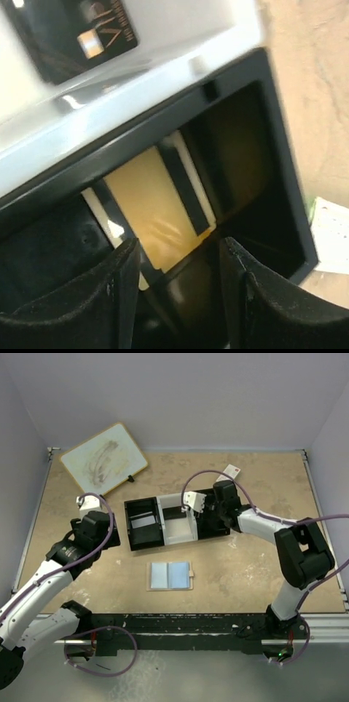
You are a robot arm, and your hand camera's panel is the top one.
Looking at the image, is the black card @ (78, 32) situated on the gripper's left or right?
Left.

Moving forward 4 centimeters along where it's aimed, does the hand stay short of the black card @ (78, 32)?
Yes.

